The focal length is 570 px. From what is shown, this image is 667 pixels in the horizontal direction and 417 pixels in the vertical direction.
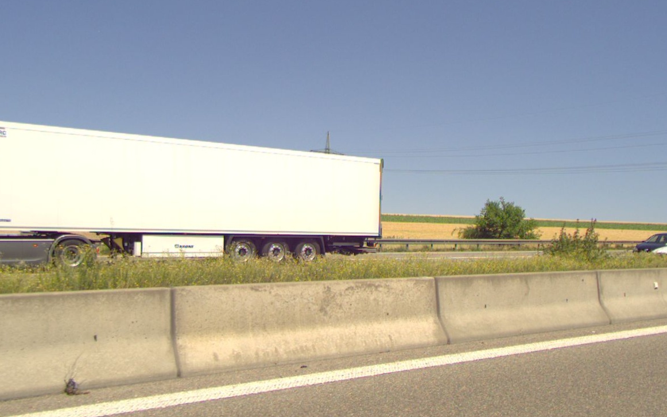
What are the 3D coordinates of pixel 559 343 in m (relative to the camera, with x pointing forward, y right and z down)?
(7.18, 2.79, 1.62)

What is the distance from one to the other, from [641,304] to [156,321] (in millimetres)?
8261

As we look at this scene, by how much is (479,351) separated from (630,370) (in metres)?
1.50

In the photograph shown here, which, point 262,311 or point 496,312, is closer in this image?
point 262,311

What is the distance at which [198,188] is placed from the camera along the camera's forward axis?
1802 cm

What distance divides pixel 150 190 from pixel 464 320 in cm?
1229

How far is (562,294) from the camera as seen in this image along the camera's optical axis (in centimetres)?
885

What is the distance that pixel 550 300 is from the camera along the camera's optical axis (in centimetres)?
870

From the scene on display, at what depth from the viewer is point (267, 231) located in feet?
63.9

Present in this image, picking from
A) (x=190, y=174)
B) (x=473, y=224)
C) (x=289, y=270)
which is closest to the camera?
(x=289, y=270)

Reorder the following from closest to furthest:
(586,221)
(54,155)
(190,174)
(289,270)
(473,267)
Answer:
(289,270) < (473,267) < (586,221) < (54,155) < (190,174)

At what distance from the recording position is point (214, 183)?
18.3m

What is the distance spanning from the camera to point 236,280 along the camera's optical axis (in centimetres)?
717

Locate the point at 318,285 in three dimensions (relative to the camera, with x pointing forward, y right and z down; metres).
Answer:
(6.39, -0.18, 0.84)

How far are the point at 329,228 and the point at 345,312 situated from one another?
1448 cm

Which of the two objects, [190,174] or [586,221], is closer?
[586,221]

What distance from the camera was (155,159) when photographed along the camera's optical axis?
17.2 meters

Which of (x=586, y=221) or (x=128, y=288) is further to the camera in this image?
(x=586, y=221)

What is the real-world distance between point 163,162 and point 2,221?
4844 mm

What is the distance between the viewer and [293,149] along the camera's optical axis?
2001cm

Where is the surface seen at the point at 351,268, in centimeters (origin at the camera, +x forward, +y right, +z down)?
(814, 25, 83)

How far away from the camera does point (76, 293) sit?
16.2 ft

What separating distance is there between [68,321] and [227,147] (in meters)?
14.1
